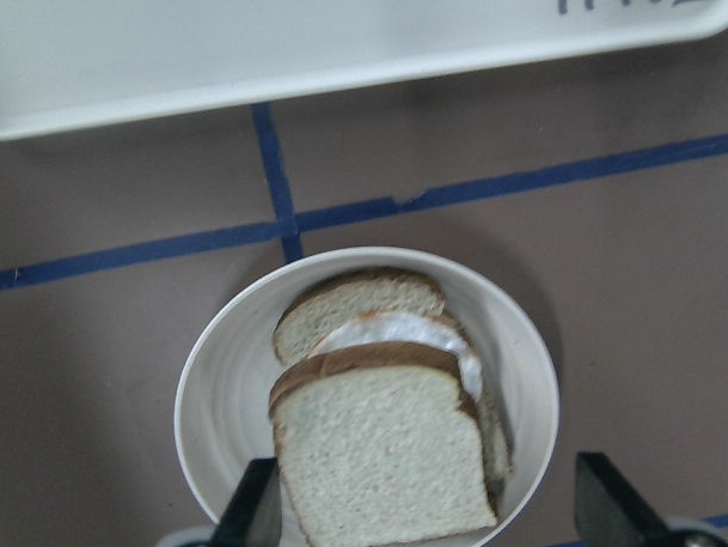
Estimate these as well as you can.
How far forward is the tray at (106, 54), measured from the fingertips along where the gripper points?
10.2 centimetres along the approach axis.
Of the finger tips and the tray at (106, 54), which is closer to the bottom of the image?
The finger tips are nearer the bottom of the image than the tray at (106, 54).
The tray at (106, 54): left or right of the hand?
Left, I think.
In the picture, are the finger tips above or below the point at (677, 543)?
In the picture, the finger tips are above the point at (677, 543).
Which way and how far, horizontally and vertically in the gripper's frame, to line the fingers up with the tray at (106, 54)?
Move the gripper 13.5 centimetres to the left and 14.4 centimetres up.
